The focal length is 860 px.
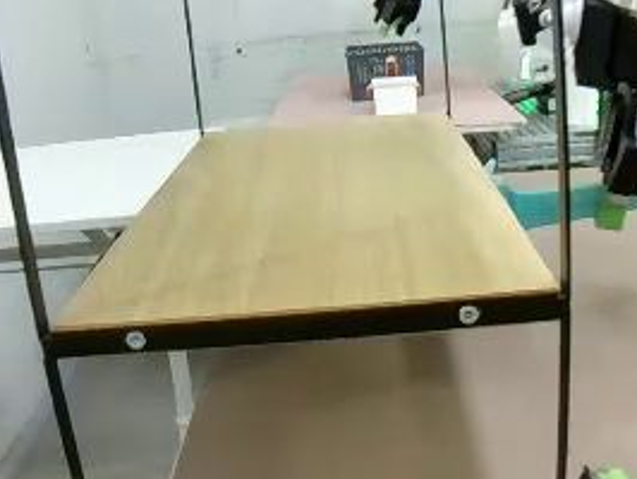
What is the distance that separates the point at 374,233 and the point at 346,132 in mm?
250

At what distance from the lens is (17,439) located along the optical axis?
209.5 cm

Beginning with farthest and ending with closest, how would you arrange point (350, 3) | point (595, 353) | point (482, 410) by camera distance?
point (350, 3) > point (595, 353) > point (482, 410)

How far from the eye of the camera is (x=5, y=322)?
2.074 meters

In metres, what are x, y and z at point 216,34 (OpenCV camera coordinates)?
(-0.407, -0.831, 3.413)

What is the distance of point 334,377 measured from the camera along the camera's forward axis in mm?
620

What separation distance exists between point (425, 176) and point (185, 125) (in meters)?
3.116

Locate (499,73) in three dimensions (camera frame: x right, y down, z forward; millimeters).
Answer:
(664, -612, 3084)

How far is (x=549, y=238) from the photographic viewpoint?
2.803 ft

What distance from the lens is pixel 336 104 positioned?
2250 mm

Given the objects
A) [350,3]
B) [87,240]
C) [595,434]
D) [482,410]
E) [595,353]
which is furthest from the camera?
[350,3]

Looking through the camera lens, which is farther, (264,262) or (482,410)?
(482,410)

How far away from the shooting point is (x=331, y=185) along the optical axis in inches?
19.29

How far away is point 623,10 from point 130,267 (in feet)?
1.241

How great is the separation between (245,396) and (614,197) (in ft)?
0.998

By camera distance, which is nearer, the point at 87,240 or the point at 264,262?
the point at 264,262

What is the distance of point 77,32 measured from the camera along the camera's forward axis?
3084 mm

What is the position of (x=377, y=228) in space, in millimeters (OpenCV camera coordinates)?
(28, -5, 404)

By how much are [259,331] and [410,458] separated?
22.2 cm

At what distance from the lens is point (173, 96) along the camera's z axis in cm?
347.9

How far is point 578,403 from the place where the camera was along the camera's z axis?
0.542 meters

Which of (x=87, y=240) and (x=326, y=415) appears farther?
(x=87, y=240)

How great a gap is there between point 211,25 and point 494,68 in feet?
3.745
